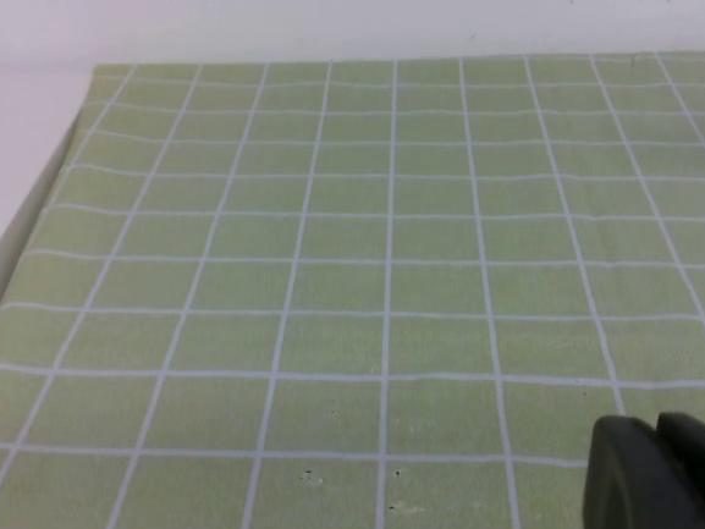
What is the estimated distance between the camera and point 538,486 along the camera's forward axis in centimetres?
28.4

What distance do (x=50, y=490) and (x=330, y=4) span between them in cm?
41.9

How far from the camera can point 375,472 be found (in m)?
0.293

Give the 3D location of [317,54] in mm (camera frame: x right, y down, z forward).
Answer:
(-29, -170, 602)

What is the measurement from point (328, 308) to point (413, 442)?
93 millimetres

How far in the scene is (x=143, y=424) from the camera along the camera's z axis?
0.317 meters

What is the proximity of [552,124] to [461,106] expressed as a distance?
0.216 feet

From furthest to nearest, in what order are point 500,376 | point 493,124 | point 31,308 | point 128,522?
point 493,124, point 31,308, point 500,376, point 128,522

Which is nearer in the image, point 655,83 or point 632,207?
point 632,207

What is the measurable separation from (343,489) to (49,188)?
0.301 metres

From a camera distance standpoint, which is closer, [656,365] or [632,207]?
[656,365]

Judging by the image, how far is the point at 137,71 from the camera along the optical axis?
59.6 centimetres

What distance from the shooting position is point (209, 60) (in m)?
0.606

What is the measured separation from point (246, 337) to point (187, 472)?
0.255ft

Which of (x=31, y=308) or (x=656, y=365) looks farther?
(x=31, y=308)

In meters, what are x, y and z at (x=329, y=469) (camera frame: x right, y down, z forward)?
(-0.009, 0.082, 0.294)

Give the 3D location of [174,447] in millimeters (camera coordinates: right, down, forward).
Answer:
(-74, 76, 306)

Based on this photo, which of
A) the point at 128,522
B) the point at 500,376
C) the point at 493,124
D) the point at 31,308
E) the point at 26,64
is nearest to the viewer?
the point at 128,522

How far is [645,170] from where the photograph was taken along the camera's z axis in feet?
1.490

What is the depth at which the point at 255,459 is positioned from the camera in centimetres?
30.0

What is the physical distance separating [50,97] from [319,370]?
1.178 feet

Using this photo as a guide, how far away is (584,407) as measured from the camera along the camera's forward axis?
0.313m

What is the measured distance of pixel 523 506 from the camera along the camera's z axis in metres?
0.278
